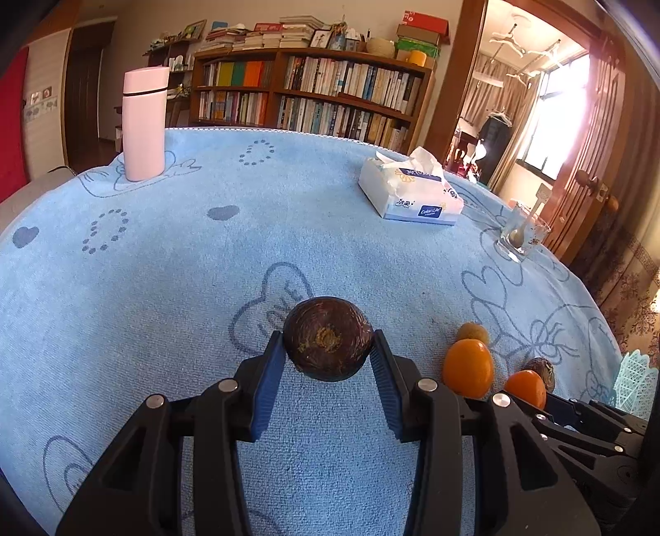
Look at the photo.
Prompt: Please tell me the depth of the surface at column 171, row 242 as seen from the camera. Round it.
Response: 7 in

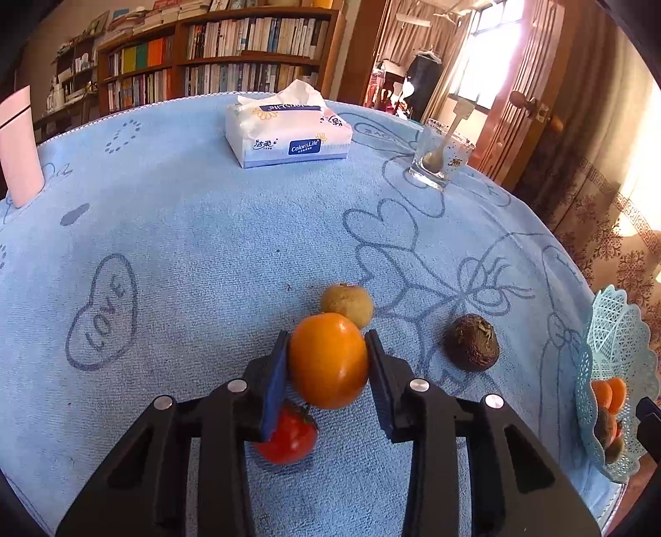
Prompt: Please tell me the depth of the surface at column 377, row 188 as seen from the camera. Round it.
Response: 9 in

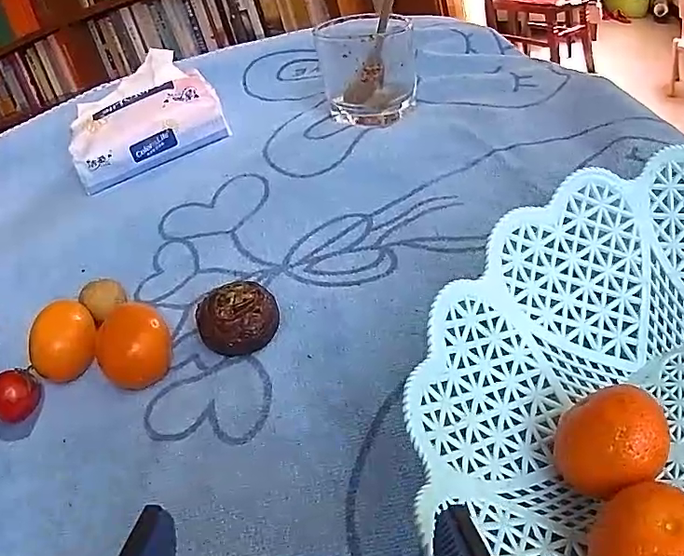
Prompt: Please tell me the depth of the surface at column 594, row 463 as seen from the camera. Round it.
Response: 6 in

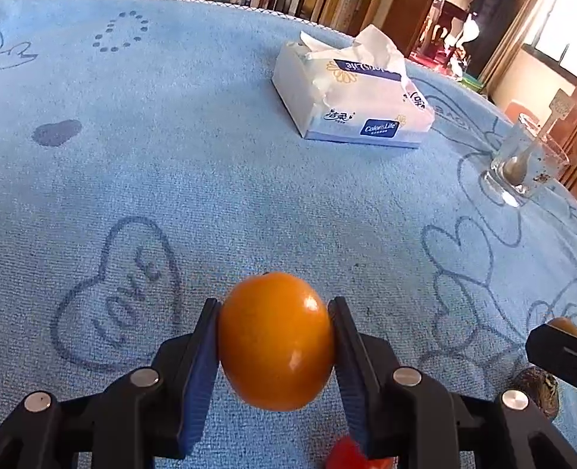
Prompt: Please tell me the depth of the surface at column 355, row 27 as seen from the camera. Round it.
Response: 39 in

